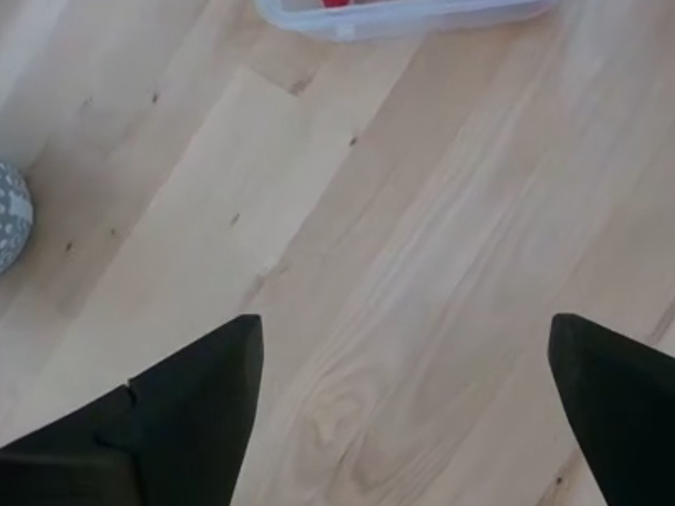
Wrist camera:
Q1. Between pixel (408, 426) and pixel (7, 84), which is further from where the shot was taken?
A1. Pixel (7, 84)

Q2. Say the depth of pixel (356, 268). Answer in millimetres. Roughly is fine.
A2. 307 mm

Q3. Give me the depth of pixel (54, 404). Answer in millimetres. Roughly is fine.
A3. 348 mm

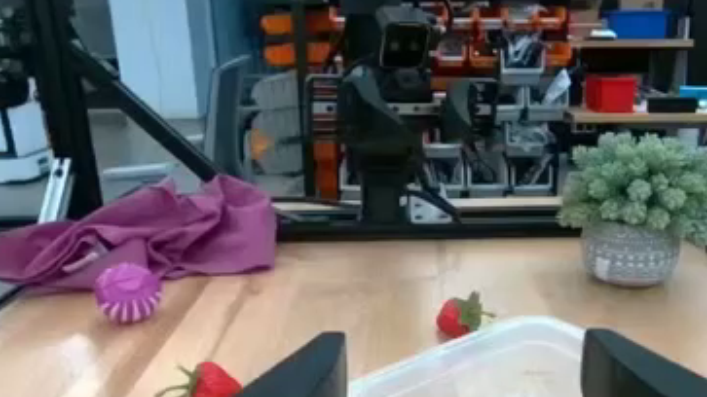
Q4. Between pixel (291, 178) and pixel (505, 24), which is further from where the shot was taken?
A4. Pixel (291, 178)

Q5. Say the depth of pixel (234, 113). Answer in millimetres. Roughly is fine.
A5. 2322 mm

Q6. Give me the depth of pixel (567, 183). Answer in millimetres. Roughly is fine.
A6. 610 mm

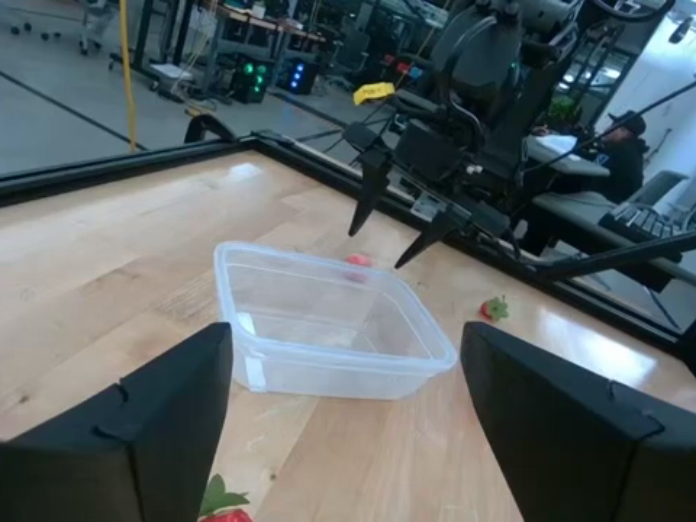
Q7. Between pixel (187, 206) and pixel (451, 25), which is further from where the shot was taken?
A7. Pixel (187, 206)

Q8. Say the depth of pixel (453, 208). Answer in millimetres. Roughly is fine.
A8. 446 mm

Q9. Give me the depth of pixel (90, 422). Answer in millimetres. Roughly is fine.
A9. 59 mm

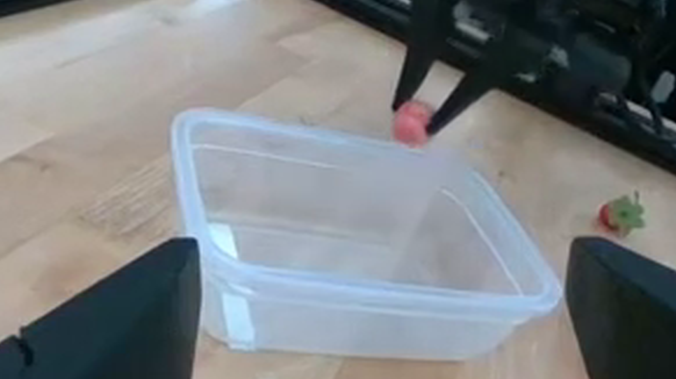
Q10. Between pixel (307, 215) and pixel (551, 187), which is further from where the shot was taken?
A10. Pixel (551, 187)

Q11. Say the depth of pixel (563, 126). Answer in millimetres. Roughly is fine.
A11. 702 mm

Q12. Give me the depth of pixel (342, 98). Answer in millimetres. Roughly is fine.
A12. 567 mm

